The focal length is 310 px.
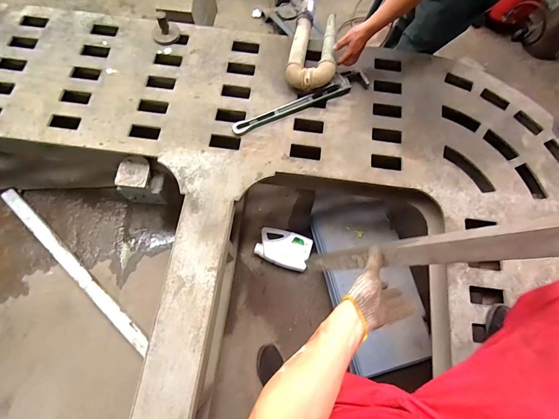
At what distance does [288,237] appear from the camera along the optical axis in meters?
1.446

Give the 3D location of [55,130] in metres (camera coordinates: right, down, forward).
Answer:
(-0.774, -0.274, 1.092)

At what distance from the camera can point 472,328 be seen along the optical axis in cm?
89.7

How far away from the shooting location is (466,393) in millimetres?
522

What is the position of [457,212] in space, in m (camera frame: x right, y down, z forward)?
(0.595, 0.011, 1.015)

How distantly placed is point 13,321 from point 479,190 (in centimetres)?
187.9

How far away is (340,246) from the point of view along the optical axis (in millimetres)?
1397

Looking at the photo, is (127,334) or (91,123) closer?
(91,123)

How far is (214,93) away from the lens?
115.1cm

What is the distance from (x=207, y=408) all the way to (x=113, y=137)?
107.5 cm

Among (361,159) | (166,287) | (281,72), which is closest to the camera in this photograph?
(166,287)

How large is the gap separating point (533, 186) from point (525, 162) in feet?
0.283

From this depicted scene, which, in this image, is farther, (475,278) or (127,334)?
(127,334)

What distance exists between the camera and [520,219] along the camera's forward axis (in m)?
0.989

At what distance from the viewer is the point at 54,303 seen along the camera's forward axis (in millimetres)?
1329

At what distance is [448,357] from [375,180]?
58.6cm

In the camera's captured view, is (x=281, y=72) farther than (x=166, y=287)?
Yes

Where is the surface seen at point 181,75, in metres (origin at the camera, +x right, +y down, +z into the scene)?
(-0.368, -0.506, 1.174)

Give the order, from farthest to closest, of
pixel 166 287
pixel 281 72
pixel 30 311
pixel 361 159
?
pixel 30 311, pixel 281 72, pixel 361 159, pixel 166 287

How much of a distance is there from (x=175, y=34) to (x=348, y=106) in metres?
0.744

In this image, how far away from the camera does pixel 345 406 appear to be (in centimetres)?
57.9

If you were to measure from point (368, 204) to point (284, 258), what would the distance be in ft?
1.526

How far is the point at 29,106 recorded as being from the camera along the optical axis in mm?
1133
